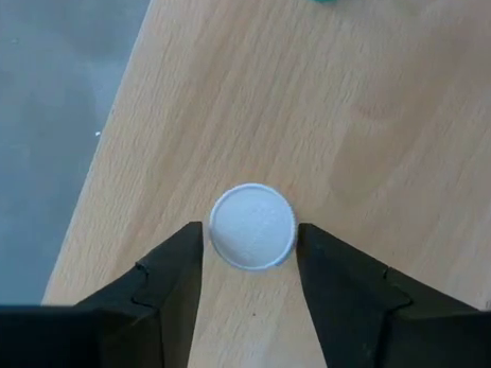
**the depth at the white cap near (251,221)?
A: 22.0 centimetres
B: 10.1 centimetres**
B

**What's the white cap near (251,221)'s width?**
2.5 centimetres

